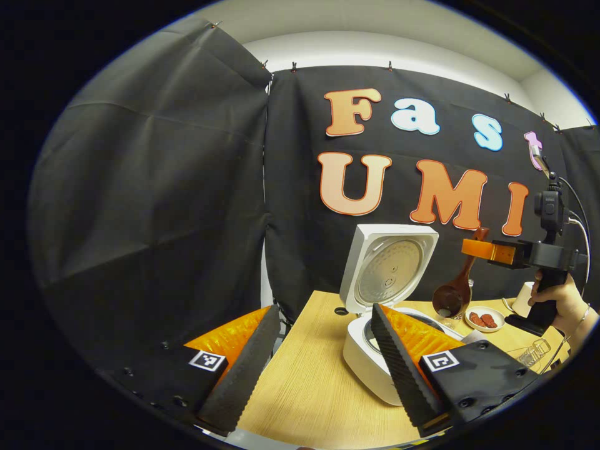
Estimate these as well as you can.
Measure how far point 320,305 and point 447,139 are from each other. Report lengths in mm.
1008 mm
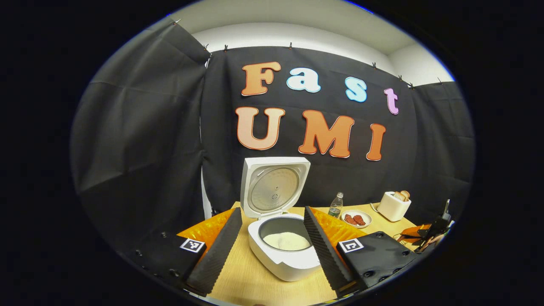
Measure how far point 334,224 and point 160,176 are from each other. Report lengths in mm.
759 mm
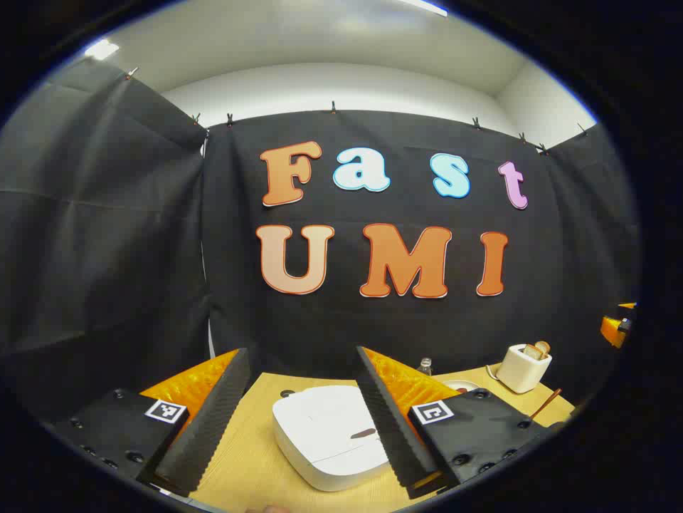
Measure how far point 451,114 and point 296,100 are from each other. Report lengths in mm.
858 mm
